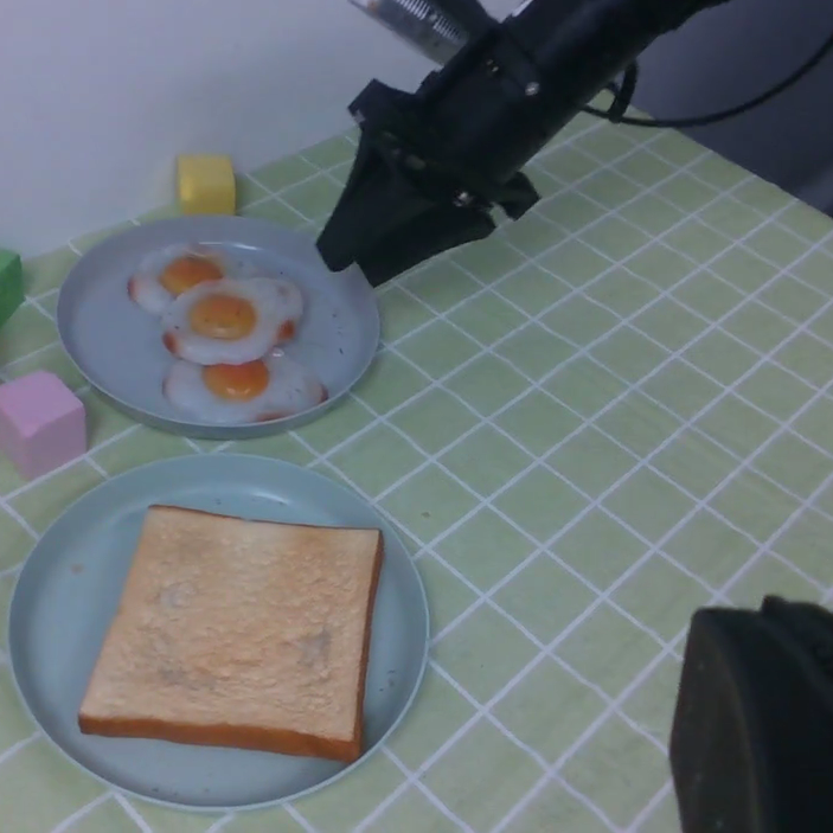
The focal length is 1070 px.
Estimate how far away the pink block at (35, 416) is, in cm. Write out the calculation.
Real size ≈ 4.8 cm
Endpoints: (17, 379), (60, 465)
Size in pixels = √((60 - 17)² + (465 - 379)²) = 96 px
Depth = focal length × real size / size in pixels = 1070 × 4.8 / 96 = 53.5 cm
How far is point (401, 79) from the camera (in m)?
0.819
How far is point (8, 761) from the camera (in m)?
0.435
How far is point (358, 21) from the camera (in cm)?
74.9
